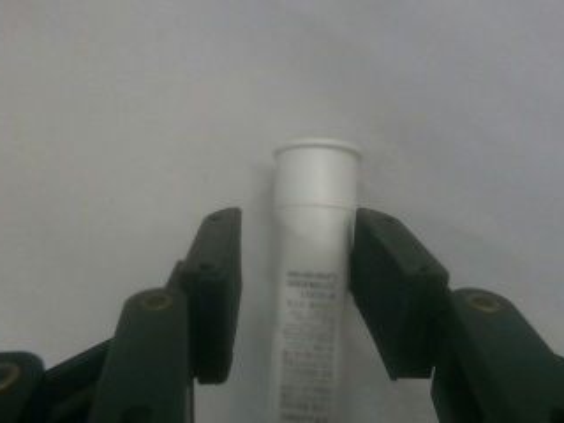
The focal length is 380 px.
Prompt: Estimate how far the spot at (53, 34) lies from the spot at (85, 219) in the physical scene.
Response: 7.6cm.

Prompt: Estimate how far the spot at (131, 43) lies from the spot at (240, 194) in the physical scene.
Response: 7.3cm.

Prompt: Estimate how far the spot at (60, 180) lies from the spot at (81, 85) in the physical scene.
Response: 3.7cm.

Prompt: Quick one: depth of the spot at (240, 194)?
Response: 13.1cm.

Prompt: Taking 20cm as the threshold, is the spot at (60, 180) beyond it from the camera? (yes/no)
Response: No.

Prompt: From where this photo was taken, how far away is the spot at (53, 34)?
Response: 14.4cm.

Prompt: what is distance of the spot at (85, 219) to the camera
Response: 13.1cm.

